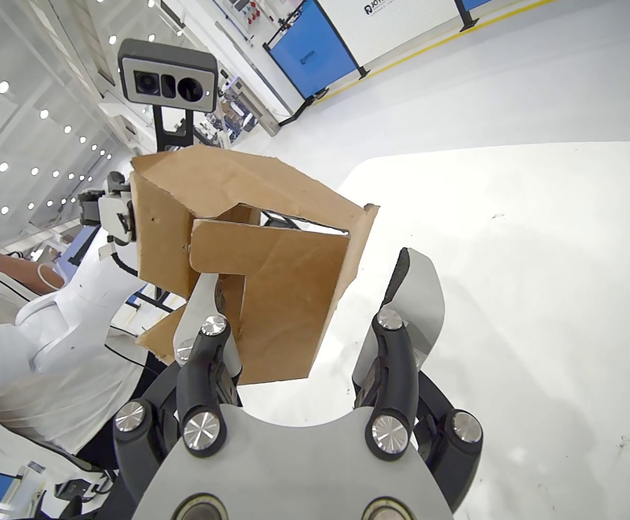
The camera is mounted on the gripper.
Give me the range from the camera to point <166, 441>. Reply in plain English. Point <166, 441> lies at roughly 6.7 cm from the camera.
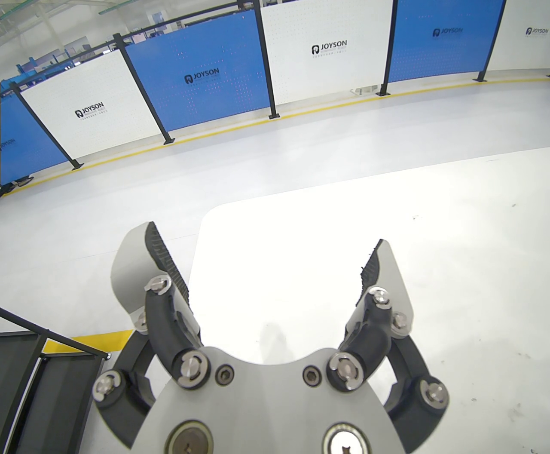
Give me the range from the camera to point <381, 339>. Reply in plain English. Point <381, 339> lies at roughly 7.1 cm from the camera.
